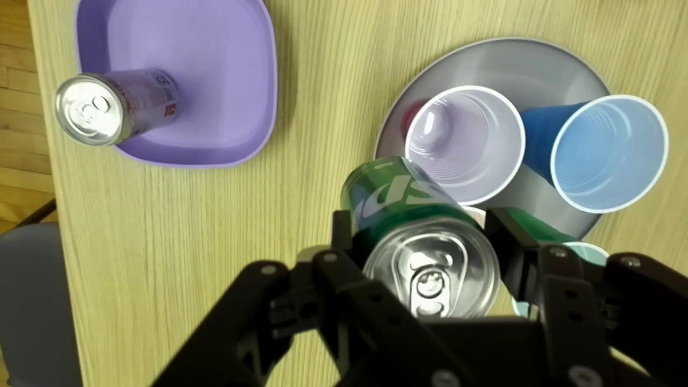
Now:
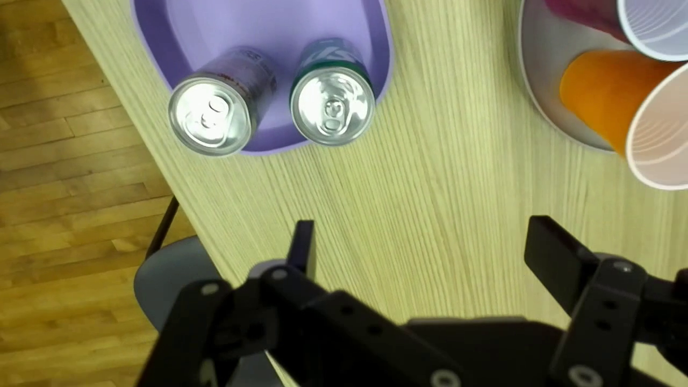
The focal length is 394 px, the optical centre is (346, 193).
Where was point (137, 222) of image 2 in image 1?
[31, 193]
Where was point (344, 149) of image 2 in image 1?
[218, 185]
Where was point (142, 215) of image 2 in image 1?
[40, 189]
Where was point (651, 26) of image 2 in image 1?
[459, 177]
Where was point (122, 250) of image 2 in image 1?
[2, 216]
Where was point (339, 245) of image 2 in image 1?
[187, 269]
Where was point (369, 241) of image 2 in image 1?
[215, 274]
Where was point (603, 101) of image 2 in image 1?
hidden
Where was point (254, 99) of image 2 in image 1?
[134, 110]
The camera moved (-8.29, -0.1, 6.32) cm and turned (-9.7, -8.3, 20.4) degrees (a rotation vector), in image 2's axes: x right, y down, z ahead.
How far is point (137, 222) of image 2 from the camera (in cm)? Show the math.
Same point in image 1: (31, 193)
Lens distortion: small
With the camera's turn undone = (31, 193) rotated by (9.7, 8.3, -20.4) degrees = (123, 220)
Disparity in x = 123 − 137 = -14 px
Pixels from centre = 123 − 346 = -223 px
Depth = (focal length × move right − pixels from centre × move ahead) / disparity = (394 × (-8.29) − (-223) × 6.32) / (-14) = (-3266.26 − (-1409.36)) / (-14) = -1856.9 / (-14) = 132.6 cm
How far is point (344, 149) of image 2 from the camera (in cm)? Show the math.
Same point in image 1: (218, 185)
Lens distortion: small
With the camera's turn undone = (218, 185) rotated by (9.7, 8.3, -20.4) degrees = (270, 155)
Disparity in x = 270 − 344 = -74 px
Pixels from centre = 270 − 346 = -76 px
Depth = (focal length × move right − pixels from centre × move ahead) / disparity = (394 × (-8.29) − (-76) × 6.32) / (-74) = (-3266.26 − (-480.32)) / (-74) = -2785.94 / (-74) = 37.6 cm
